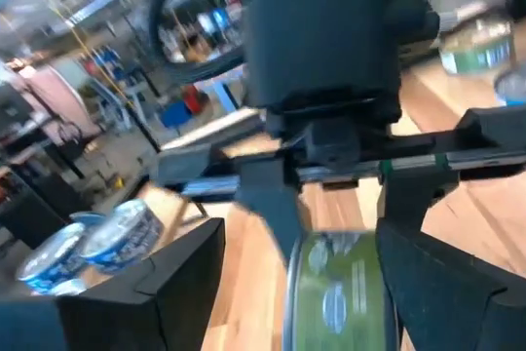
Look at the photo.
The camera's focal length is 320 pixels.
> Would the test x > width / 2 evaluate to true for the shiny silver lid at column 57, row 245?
no
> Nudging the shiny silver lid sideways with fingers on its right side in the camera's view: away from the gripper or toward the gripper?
away from the gripper
